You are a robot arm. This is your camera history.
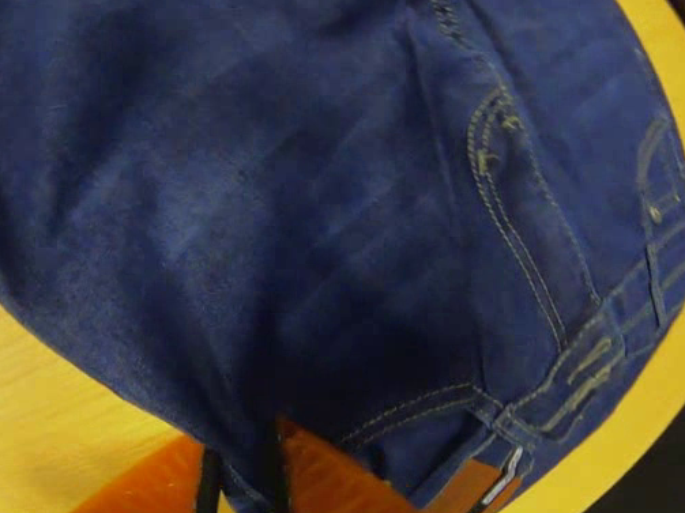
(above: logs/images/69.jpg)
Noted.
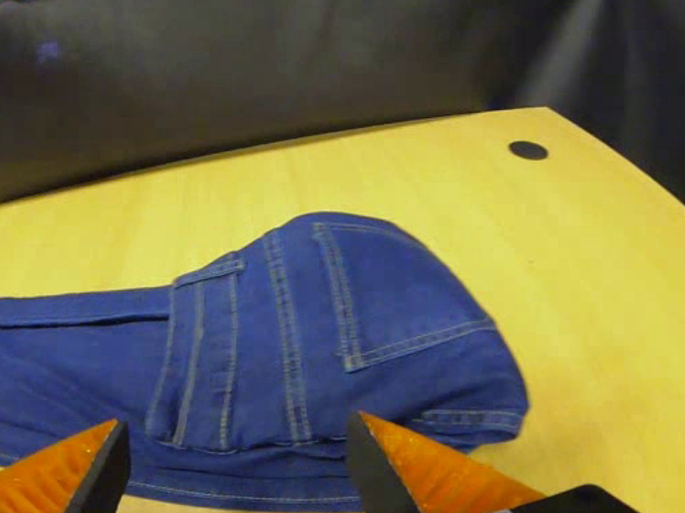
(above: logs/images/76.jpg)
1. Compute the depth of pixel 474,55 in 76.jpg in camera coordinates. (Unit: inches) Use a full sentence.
Measured from the camera, pixel 474,55 in 76.jpg is 22.9in away.
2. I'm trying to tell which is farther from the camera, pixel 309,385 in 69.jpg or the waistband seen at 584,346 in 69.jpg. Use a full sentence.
Of pixel 309,385 in 69.jpg and the waistband seen at 584,346 in 69.jpg, the one sitting further away is the waistband seen at 584,346 in 69.jpg.
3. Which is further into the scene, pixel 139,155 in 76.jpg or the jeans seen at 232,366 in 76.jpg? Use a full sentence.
Of pixel 139,155 in 76.jpg and the jeans seen at 232,366 in 76.jpg, the one with the larger depth is pixel 139,155 in 76.jpg.
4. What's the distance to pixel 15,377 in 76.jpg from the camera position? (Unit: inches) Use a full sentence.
The distance from the camera to pixel 15,377 in 76.jpg comes out to 10.5in.
